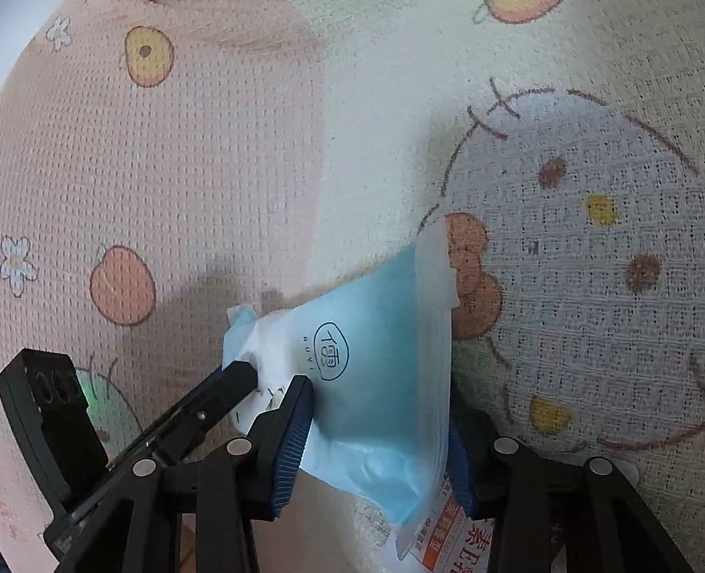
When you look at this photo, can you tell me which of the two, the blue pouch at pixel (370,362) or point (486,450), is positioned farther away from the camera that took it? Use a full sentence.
Comparing how far the blue pouch at pixel (370,362) and point (486,450) are from the camera, the farther is the blue pouch at pixel (370,362).
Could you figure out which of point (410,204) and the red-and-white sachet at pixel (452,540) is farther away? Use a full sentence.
In this photo, of point (410,204) and the red-and-white sachet at pixel (452,540), the more distant one is point (410,204).
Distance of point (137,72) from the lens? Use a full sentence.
Point (137,72) appears at a camera distance of 20.4 centimetres.
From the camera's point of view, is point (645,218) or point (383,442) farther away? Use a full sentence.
Checking point (383,442) against point (645,218), the farther from the camera turns out to be point (383,442).
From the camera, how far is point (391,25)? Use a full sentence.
The z-distance from the camera to point (391,25) is 16.9 centimetres.
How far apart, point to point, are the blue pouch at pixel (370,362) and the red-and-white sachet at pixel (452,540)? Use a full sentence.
distance from the blue pouch at pixel (370,362) to the red-and-white sachet at pixel (452,540) is roughly 7.0 centimetres
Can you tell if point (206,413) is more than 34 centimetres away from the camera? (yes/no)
no
